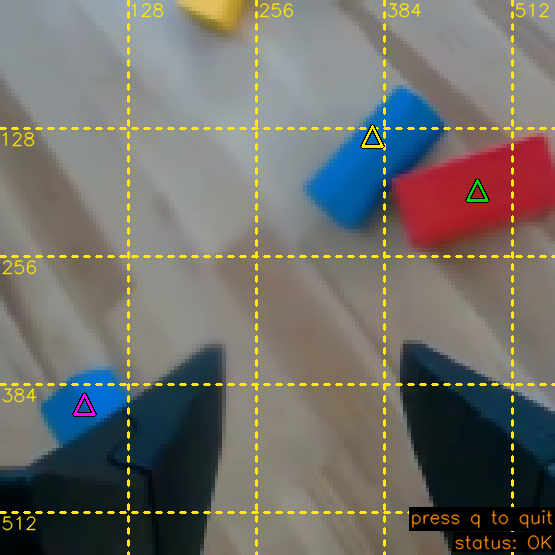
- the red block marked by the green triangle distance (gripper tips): 13.0 cm
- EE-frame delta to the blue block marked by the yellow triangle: Right: 3.4 cm, then up: 3.7 cm, then forward: 13.2 cm
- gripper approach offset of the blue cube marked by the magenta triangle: 12.9 cm
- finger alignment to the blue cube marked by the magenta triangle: Left: 11.0 cm, then down: 10.0 cm
